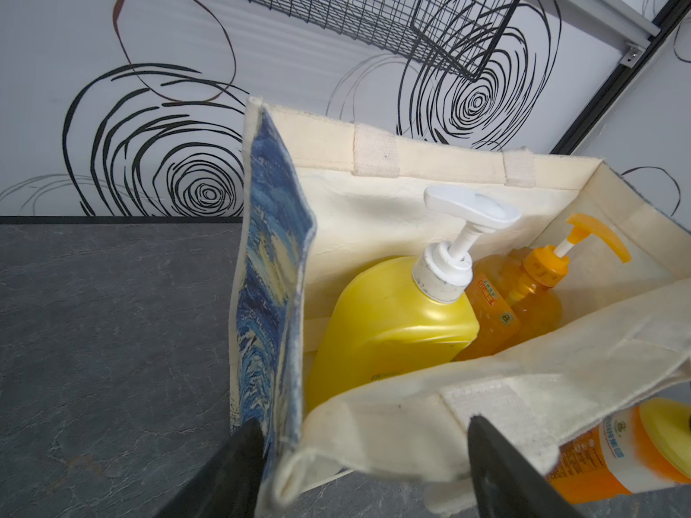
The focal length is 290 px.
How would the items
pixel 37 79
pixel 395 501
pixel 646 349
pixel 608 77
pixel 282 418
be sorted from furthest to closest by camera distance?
pixel 608 77
pixel 37 79
pixel 395 501
pixel 646 349
pixel 282 418

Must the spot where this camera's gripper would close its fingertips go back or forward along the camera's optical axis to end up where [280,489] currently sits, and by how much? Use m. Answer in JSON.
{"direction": "back", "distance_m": 0.019}

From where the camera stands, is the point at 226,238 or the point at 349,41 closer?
the point at 349,41

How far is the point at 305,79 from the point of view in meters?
0.42

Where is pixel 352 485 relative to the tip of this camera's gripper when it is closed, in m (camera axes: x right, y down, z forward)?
(0.001, 0.170, 0.205)

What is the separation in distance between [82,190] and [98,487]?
14.17 inches

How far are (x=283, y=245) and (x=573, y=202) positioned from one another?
0.32 meters

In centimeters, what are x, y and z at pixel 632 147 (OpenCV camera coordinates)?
(60.1, -21.8, 56.6)

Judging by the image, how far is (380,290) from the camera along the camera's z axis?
20.3 cm

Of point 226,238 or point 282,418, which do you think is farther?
point 226,238

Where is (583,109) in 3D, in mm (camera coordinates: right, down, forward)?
(534, -313, 616)

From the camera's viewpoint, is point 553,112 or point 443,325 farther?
point 553,112

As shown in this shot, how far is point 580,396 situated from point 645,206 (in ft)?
0.70

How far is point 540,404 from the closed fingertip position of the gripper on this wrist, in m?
0.08

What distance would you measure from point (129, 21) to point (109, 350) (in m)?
0.33

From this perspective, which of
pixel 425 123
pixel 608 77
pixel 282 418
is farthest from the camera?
pixel 608 77

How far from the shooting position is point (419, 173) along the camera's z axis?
218 mm

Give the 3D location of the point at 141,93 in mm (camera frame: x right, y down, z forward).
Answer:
(-253, -194, 384)

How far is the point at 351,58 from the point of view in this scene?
0.42m

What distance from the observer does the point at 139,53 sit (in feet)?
1.17

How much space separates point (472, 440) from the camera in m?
0.09

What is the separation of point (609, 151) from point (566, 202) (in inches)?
19.82

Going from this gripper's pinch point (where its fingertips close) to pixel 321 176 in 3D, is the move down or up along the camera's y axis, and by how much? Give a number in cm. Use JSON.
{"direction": "up", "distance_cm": 10.0}

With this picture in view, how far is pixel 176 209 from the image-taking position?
0.49m

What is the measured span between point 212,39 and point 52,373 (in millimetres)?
380

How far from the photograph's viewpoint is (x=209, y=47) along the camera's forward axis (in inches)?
14.56

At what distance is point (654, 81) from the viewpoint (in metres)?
0.53
